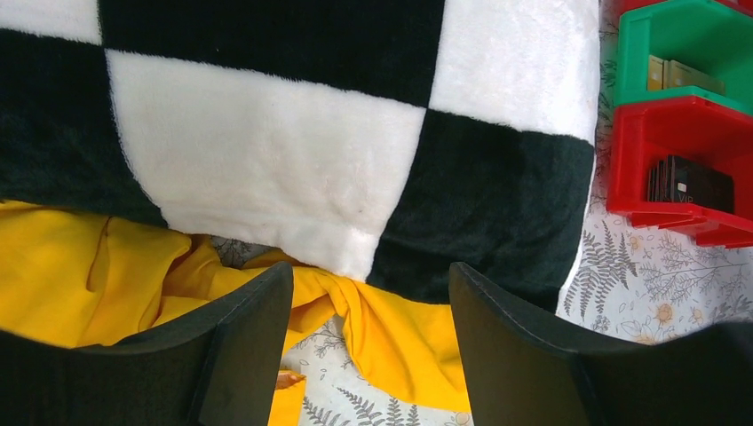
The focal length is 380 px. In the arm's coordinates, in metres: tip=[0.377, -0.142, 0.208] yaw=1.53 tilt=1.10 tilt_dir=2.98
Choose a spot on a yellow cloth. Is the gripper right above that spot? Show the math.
Yellow cloth: pixel (103, 275)
Where the gripper would land: (329, 281)
Gap right in the picture ≈ -0.142 m
Gap up in the picture ≈ 0.000 m
Picture right, in the arm's axes = (cos(yaw), sin(yaw)) = (cos(1.53), sin(1.53)) = (0.041, 0.999)
Picture up, in the arm's axes = (-sin(yaw), cos(yaw)) = (-0.999, 0.041)
Move = gap right × picture right + gap up × picture up = -0.142 × (0.041, 0.999) + 0.000 × (-0.999, 0.041) = (-0.006, -0.142) m
Goal = tip + move = (0.377, -0.142) + (-0.006, -0.142) = (0.371, -0.284) m
Length of the move = √((-0.006)² + (-0.142)²) = 0.142 m
Lined up (within 0.02 m)? 0.142 ≥ 0.02, so no
